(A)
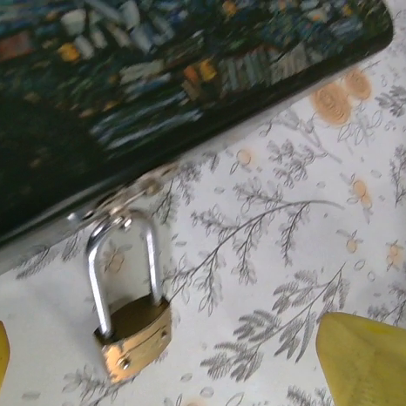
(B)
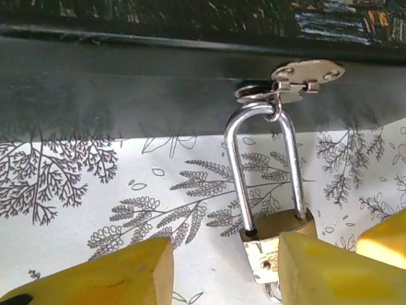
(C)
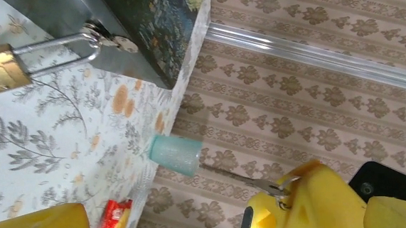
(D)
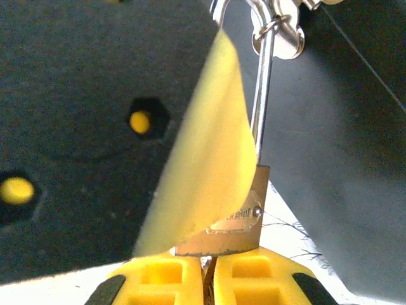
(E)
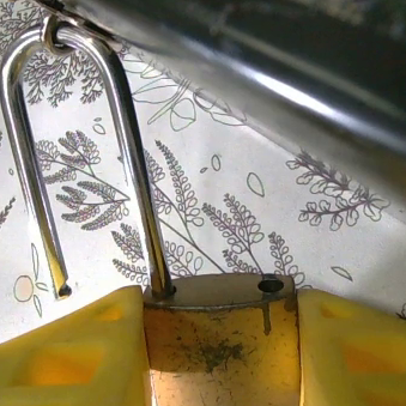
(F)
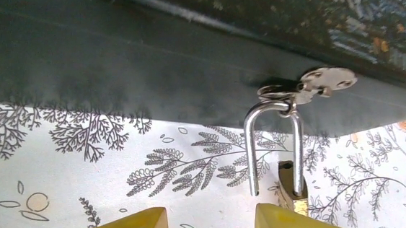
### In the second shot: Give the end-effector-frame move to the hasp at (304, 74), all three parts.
0.022 meters to the right, 0.040 meters up and 0.027 meters forward

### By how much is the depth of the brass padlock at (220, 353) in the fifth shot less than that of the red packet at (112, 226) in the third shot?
0.340 meters

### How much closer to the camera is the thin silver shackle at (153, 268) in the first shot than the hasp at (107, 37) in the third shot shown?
0.026 meters

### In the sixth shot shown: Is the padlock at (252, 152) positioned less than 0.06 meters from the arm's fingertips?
yes

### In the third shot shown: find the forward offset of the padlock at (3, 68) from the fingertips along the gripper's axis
0.083 meters

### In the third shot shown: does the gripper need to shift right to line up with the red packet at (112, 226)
no

